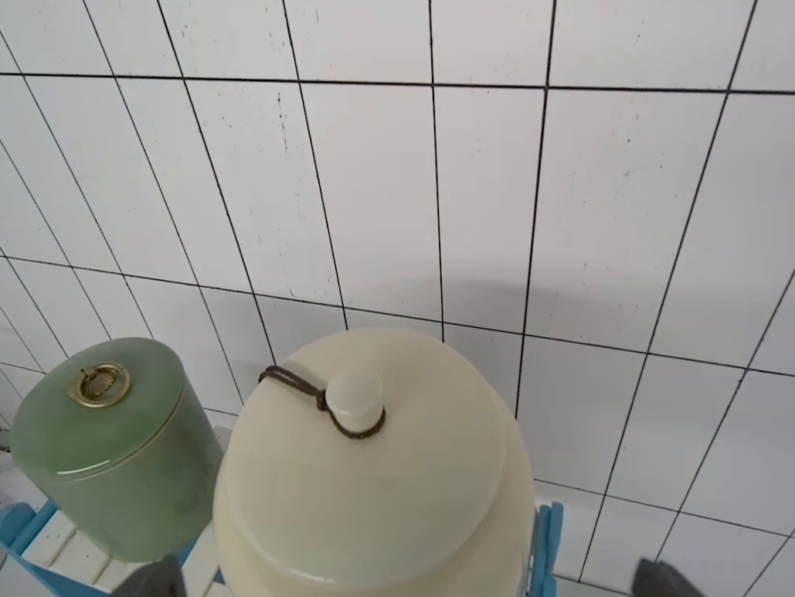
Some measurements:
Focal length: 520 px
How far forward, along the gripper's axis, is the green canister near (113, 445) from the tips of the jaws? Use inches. Approximately 4.6 inches.
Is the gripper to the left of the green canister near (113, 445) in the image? No.
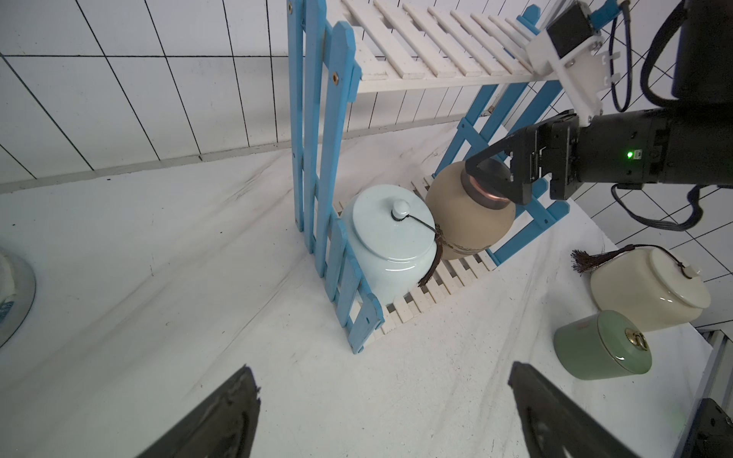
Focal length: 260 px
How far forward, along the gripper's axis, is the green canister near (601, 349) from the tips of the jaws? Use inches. Approximately 7.1 inches.
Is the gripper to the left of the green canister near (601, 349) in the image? Yes.
